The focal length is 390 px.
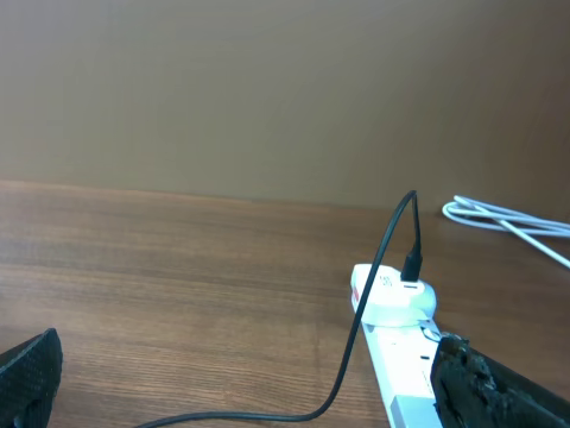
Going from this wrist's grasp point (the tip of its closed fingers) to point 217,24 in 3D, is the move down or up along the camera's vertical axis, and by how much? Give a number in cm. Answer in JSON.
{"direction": "up", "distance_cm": 29.8}

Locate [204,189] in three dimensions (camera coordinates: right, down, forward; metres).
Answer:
(-0.135, -0.041, 0.635)

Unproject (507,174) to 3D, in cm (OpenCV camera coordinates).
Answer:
(35.7, -6.4, 65.5)

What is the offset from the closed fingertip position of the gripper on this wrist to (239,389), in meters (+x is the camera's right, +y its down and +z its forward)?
(-0.027, 0.104, 0.208)

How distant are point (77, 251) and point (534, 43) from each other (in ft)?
2.21

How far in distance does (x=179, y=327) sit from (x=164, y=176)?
0.33 meters

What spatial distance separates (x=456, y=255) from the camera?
0.55 metres

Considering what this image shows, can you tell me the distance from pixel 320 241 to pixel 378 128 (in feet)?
0.68

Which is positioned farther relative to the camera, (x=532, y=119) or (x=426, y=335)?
(x=532, y=119)

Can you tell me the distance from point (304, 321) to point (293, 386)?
0.08 meters

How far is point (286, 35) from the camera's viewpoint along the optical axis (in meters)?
0.54

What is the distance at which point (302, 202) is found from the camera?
25.65 inches

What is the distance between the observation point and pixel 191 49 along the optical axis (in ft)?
1.77

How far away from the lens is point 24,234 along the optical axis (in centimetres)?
46.2

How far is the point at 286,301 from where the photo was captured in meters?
0.41

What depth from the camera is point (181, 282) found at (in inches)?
16.35

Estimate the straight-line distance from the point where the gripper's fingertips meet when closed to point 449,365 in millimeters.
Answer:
47

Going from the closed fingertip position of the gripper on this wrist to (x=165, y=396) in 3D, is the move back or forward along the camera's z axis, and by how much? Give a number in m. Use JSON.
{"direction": "forward", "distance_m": 0.192}

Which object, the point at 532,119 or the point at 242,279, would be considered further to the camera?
the point at 532,119

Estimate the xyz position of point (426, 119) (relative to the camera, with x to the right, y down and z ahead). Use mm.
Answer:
(214, -144, 607)

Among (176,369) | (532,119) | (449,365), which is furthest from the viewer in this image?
(532,119)

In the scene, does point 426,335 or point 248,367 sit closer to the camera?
point 248,367

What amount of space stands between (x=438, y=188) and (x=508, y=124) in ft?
0.45

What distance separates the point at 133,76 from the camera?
549mm

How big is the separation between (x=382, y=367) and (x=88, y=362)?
0.24 m

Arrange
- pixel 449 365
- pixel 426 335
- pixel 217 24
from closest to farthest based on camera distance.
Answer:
1. pixel 449 365
2. pixel 426 335
3. pixel 217 24

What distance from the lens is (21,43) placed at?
0.52 metres
